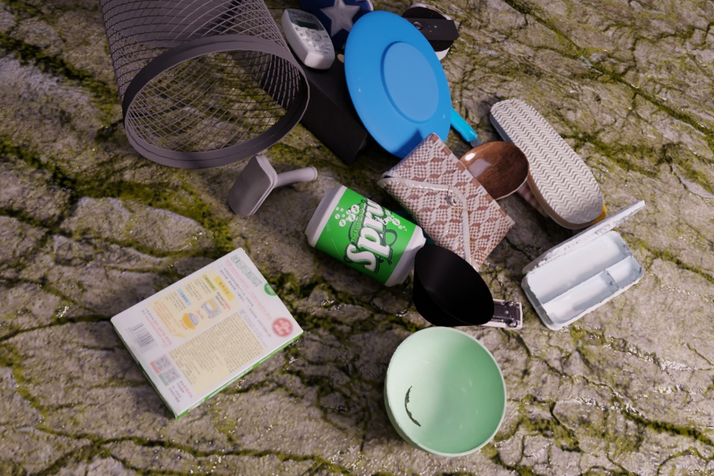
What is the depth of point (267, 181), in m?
0.90
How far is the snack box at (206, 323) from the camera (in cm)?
81.2
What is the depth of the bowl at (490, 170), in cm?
106.5
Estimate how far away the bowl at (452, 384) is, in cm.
84.4
